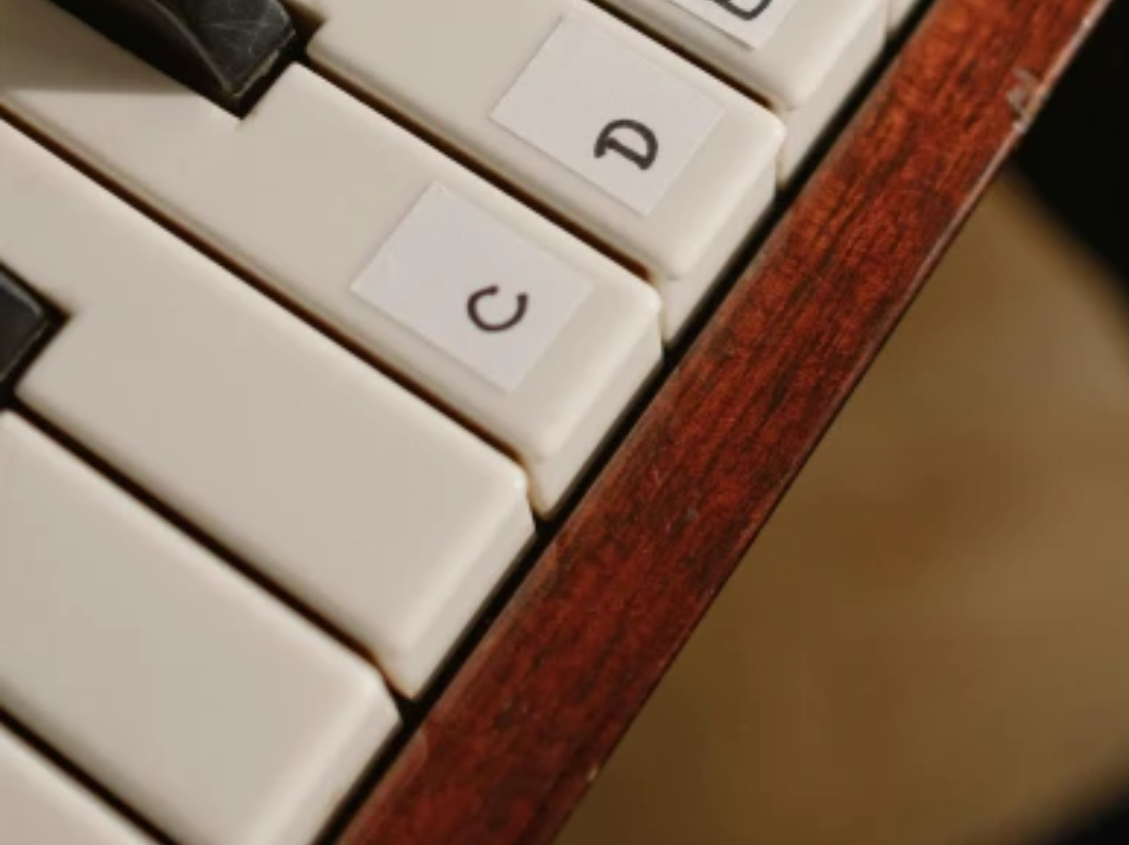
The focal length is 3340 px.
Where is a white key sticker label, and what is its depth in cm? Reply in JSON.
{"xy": [472, 288], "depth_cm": 35.1}
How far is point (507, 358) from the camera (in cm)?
34.8
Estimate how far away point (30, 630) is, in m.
0.335
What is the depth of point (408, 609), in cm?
33.7
